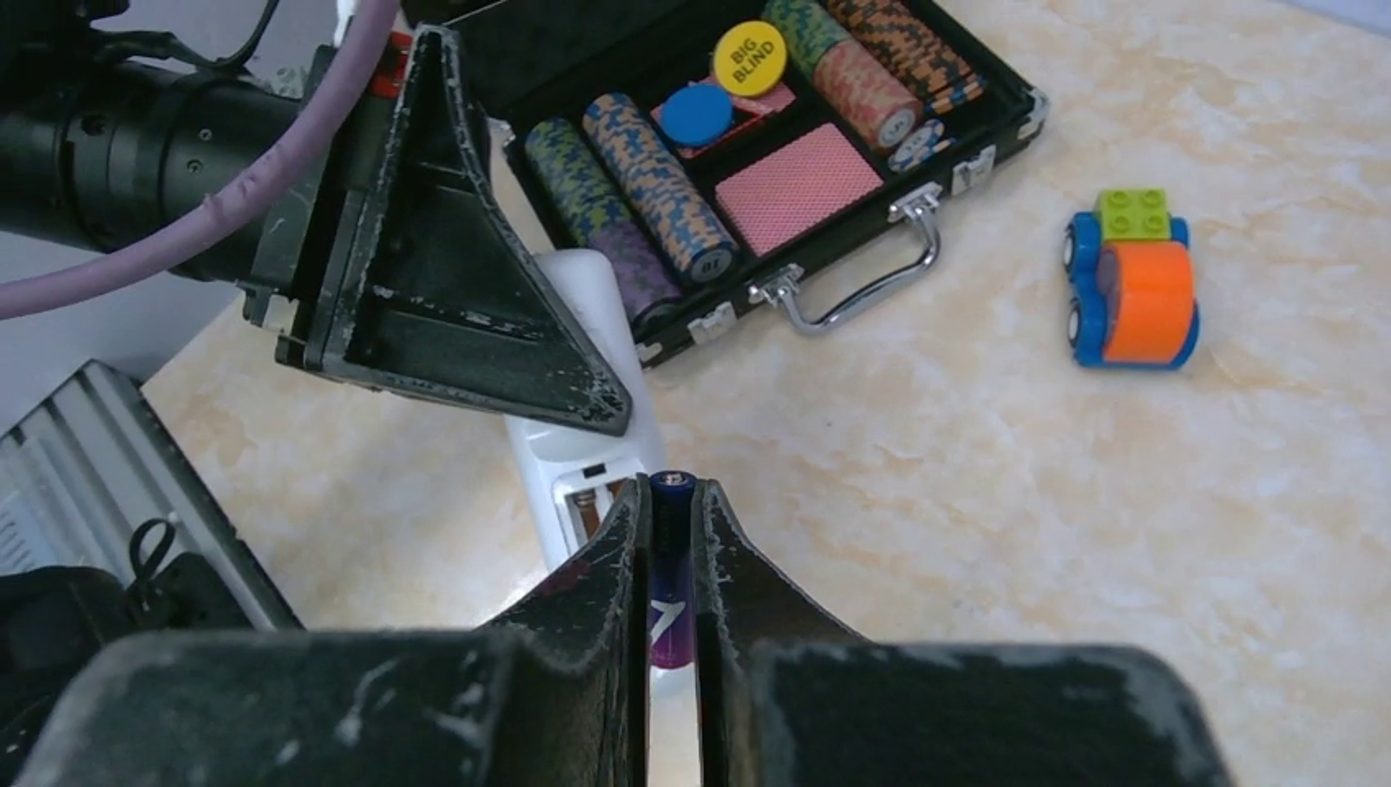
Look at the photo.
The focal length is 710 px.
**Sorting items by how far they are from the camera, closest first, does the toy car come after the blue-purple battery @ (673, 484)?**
yes

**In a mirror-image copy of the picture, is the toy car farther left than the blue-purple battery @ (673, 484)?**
yes

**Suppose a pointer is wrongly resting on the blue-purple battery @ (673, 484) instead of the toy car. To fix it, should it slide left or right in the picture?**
right

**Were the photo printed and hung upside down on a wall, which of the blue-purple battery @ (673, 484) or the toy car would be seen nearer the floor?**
the toy car

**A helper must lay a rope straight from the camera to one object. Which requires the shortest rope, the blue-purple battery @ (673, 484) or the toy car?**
the blue-purple battery

